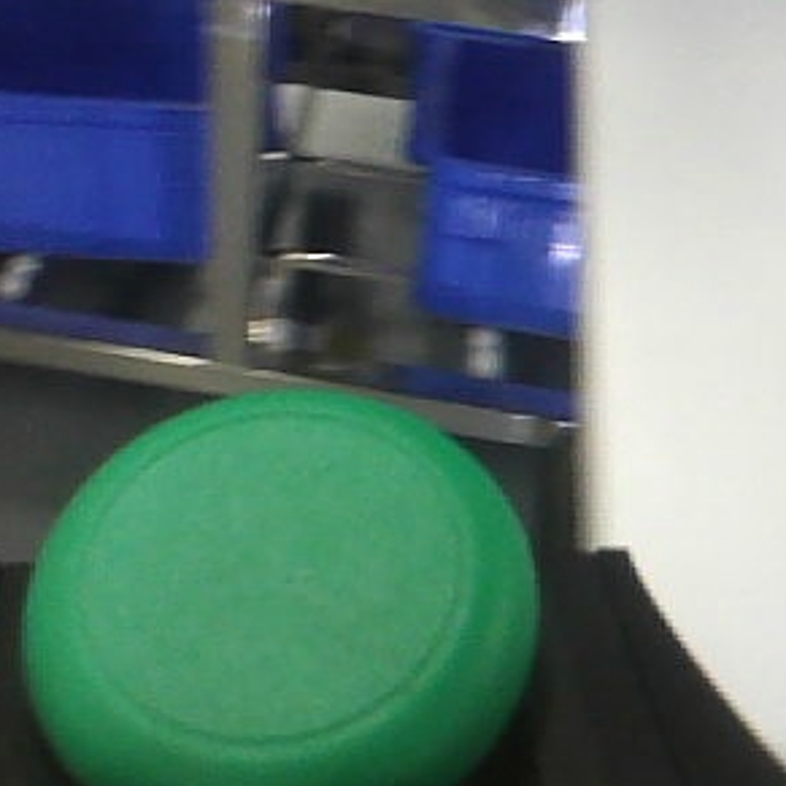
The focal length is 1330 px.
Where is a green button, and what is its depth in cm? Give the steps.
Position in the image: (284, 611)
Edge pixels: (25, 625), (536, 625)
Size in pixels = 536 - 25 = 511 px
Real size ≈ 3.6 cm
Distance from the camera = focal length · real size / size in pixels = 1330 · 3.6 / 511 = 9.4 cm
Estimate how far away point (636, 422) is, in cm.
51.5
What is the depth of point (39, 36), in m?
1.532
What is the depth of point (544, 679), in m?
0.097
